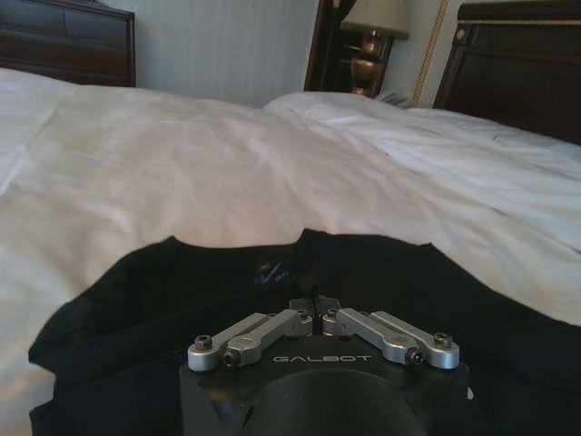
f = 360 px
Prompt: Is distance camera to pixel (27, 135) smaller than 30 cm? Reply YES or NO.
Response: NO.

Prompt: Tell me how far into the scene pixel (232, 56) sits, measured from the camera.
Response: Judging by eye, pixel (232, 56) is 314.7 cm from the camera.

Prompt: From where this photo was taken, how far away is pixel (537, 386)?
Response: The camera depth at pixel (537, 386) is 28.2 cm.

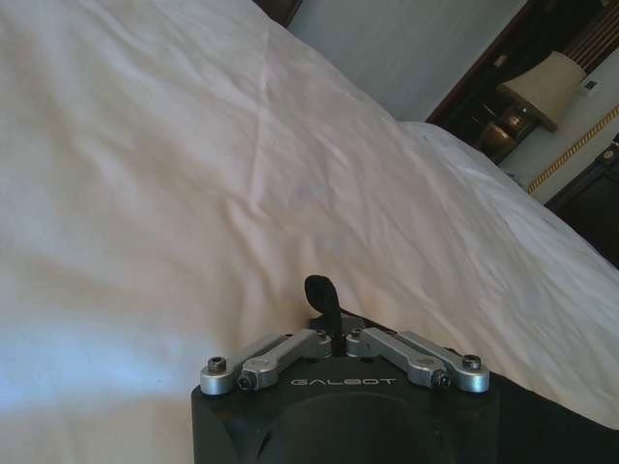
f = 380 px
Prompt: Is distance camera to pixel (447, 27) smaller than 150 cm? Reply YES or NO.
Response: NO.

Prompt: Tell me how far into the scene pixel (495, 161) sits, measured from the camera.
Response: Judging by eye, pixel (495, 161) is 249.3 cm from the camera.

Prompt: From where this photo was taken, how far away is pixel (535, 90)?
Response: The camera depth at pixel (535, 90) is 210.8 cm.

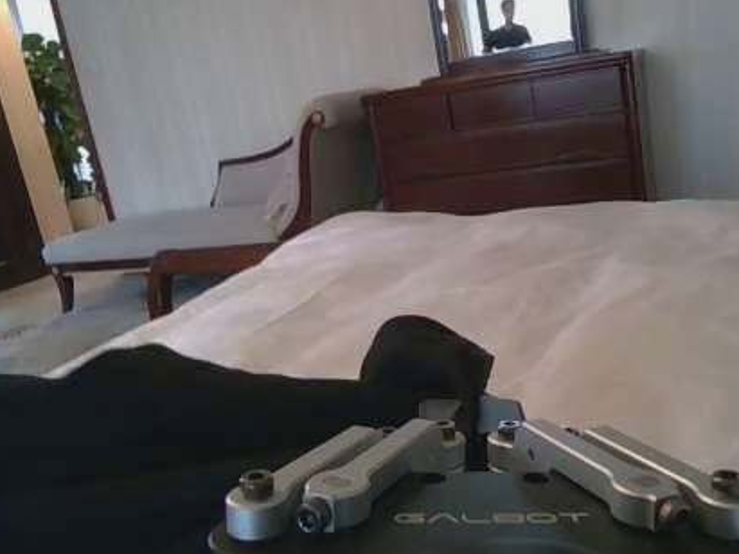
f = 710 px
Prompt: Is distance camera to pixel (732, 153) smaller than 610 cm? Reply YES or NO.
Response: YES.

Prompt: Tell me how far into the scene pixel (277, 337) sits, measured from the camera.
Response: Judging by eye, pixel (277, 337) is 87.8 cm from the camera.

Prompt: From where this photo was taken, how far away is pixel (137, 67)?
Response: The camera depth at pixel (137, 67) is 412.7 cm.

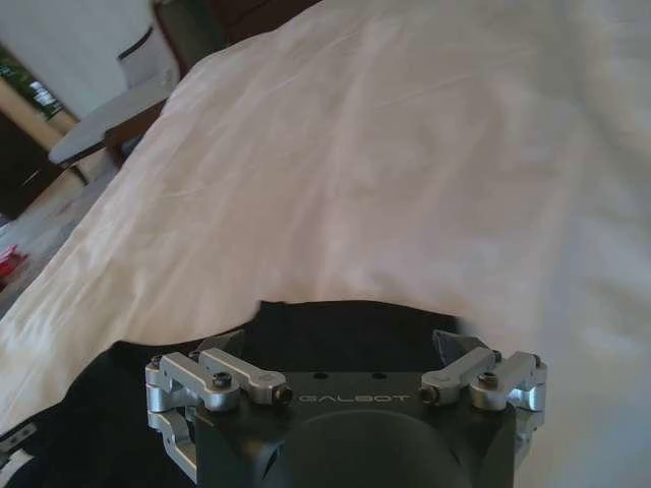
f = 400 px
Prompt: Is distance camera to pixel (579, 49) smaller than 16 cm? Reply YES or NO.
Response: NO.

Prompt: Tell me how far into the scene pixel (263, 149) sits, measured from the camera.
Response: Judging by eye, pixel (263, 149) is 60.8 cm from the camera.

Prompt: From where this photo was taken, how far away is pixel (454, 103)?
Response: The camera depth at pixel (454, 103) is 43.8 cm.

